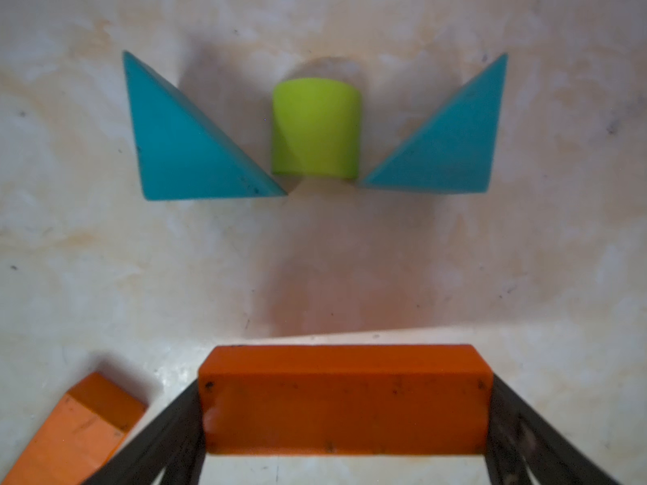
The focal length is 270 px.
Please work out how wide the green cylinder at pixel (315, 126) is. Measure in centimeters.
3
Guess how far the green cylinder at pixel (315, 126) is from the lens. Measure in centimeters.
10
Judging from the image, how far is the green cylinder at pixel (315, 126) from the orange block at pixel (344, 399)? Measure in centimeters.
8
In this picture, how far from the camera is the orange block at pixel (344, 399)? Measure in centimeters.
8
